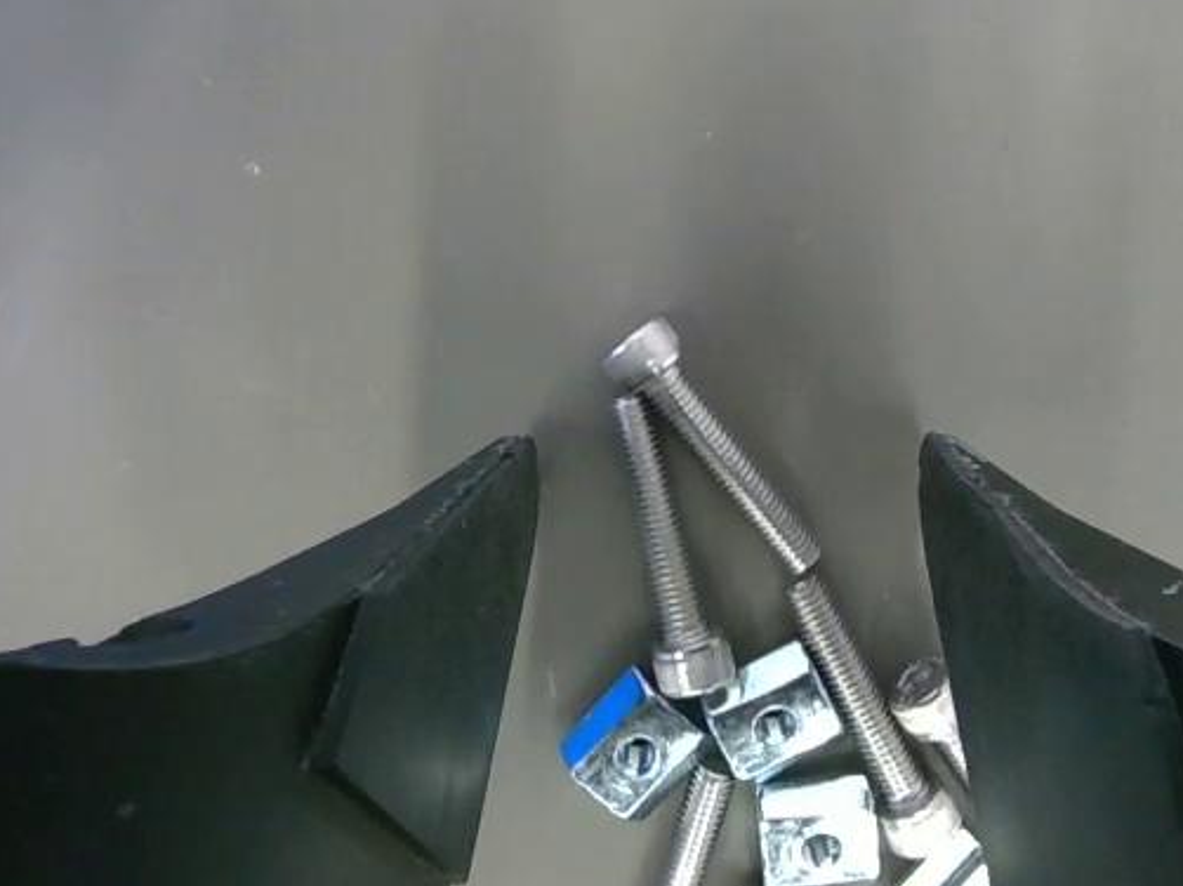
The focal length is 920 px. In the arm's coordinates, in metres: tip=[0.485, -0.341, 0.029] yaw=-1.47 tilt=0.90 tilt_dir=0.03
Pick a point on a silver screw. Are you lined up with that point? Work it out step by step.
Silver screw: pixel (710, 792)
Spot straight below the gripper: (722, 456)
Error right in the image: about -0.002 m
Error up in the image: about -0.056 m
Image right, in the arm's axes = (cos(yaw), sin(yaw)) = (cos(-1.47), sin(-1.47)) = (0.101, -0.995)
Image up, in the arm's axes = (-sin(yaw), cos(yaw)) = (0.995, 0.101)
Move = error right * image right + error up * image up = -0.002 * (0.101, -0.995) + (-0.056) * (0.995, 0.101) = (-0.056, -0.004) m
Target = tip + move = (0.485, -0.341) + (-0.056, -0.004) = (0.429, -0.345) m
Length of the move = sqrt((-0.056)^2 + (-0.004)^2) = 0.056 m
Lined up (within 0.02 m)? 0.056 >= 0.02, so no
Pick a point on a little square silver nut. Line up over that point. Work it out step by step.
Little square silver nut: pixel (771, 717)
Spot straight below the gripper: (722, 456)
Error right in the image: about 0.009 m
Error up in the image: about -0.044 m
Image right, in the arm's axes = (cos(yaw), sin(yaw)) = (cos(-1.47), sin(-1.47)) = (0.101, -0.995)
Image up, in the arm's axes = (-sin(yaw), cos(yaw)) = (0.995, 0.101)
Move = error right * image right + error up * image up = 0.009 * (0.101, -0.995) + (-0.044) * (0.995, 0.101) = (-0.043, -0.013) m
Target = tip + move = (0.485, -0.341) + (-0.043, -0.013) = (0.442, -0.354) m
Length of the move = sqrt((-0.043)^2 + (-0.013)^2) = 0.045 m
Lined up before the move (within 0.02 m)? 0.045 >= 0.02, so no
